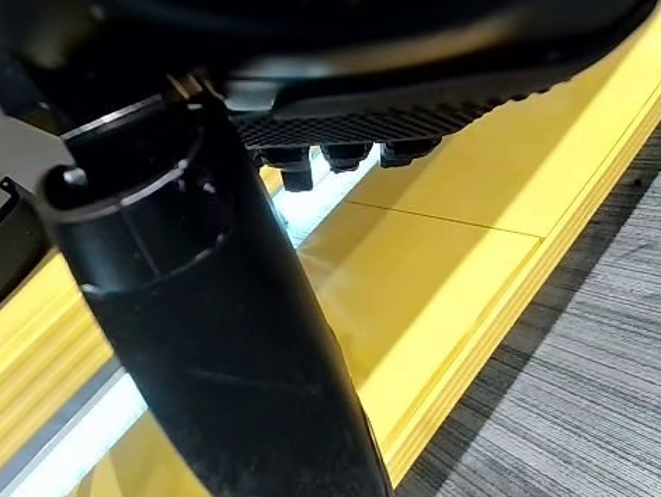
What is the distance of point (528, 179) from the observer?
56.9 centimetres

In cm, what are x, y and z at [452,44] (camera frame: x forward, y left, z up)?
(5.1, -1.4, 2.4)

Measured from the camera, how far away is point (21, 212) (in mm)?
344

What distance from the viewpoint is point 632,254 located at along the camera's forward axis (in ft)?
2.20

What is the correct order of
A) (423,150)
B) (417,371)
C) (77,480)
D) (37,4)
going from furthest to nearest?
(77,480)
(417,371)
(423,150)
(37,4)

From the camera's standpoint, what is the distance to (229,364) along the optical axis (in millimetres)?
59

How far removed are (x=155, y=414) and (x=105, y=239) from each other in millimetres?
30

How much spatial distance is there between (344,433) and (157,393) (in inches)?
1.30

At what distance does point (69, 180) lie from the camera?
53mm

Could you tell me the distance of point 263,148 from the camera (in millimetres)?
87

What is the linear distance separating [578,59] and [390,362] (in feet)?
1.48

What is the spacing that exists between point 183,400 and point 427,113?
0.187 ft

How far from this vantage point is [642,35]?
64.6 cm

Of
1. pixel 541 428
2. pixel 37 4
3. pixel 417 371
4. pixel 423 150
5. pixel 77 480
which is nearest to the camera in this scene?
pixel 37 4

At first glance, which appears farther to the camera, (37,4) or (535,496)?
(535,496)

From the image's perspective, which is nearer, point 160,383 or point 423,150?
point 160,383

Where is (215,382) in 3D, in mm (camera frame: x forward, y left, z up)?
(60, 17, -19)

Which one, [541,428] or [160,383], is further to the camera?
[541,428]

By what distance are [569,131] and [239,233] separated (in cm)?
64.4

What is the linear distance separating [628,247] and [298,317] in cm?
76.4

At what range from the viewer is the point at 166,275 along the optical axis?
0.169ft

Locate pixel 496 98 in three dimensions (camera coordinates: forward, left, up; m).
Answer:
(0.061, -0.023, 0.021)

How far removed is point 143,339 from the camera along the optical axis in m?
0.06
